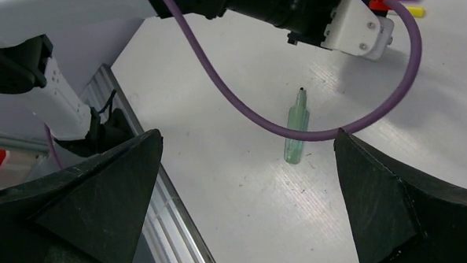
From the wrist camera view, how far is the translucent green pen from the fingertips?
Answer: About 0.32 metres.
